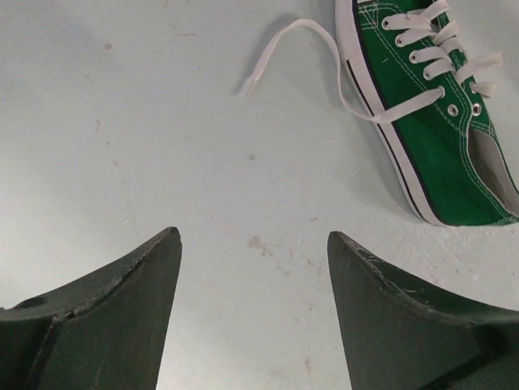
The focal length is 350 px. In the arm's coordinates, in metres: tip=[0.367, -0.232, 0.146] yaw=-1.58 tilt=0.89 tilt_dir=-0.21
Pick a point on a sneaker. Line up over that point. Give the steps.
Sneaker: pixel (398, 50)
Spot straight below the gripper: (211, 215)
Gap right in the image ≈ 0.143 m
Gap up in the image ≈ 0.130 m
Image right, in the arm's axes = (cos(yaw), sin(yaw)) = (cos(-1.58), sin(-1.58)) = (-0.009, -1.000)
Image up, in the arm's axes = (-sin(yaw), cos(yaw)) = (1.000, -0.009)
Move = gap right × image right + gap up × image up = 0.143 × (-0.009, -1.000) + 0.130 × (1.000, -0.009) = (0.129, -0.144) m
Target = tip + move = (0.367, -0.232) + (0.129, -0.144) = (0.496, -0.376) m
Distance to move = √(0.129² + (-0.144)²) = 0.193 m
Lined up before the move (within 0.02 m)? 0.193 ≥ 0.02, so no
